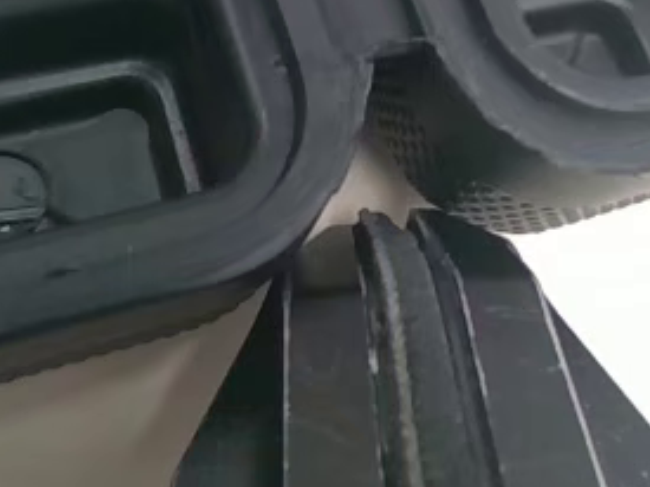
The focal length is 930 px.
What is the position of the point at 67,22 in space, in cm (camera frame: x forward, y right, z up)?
(9.1, -2.6, 2.2)

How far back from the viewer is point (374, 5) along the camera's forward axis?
83mm

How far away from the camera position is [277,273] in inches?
3.00

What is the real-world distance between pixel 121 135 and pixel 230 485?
0.149 feet

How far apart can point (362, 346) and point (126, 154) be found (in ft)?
0.13

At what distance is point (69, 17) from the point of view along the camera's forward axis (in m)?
0.09

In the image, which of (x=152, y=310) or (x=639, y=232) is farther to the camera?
(x=639, y=232)

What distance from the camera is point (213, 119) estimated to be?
0.09 metres

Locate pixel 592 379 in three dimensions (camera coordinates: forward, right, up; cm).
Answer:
(7.0, 2.0, -1.0)

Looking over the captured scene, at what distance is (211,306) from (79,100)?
0.03 meters

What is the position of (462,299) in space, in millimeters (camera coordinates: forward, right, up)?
(74, 11, -4)

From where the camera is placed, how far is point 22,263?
68mm

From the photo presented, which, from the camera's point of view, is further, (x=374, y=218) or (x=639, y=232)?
(x=639, y=232)

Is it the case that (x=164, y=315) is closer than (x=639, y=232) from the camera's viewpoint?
Yes

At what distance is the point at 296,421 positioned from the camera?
2.52 inches

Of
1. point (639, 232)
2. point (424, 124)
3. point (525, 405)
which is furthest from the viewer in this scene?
point (639, 232)

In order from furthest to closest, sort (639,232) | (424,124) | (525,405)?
(639,232), (424,124), (525,405)

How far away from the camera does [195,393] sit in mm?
99

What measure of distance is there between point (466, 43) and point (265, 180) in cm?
2.2

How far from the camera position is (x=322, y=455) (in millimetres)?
62

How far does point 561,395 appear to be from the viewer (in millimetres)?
66

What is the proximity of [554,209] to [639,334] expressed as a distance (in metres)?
0.02
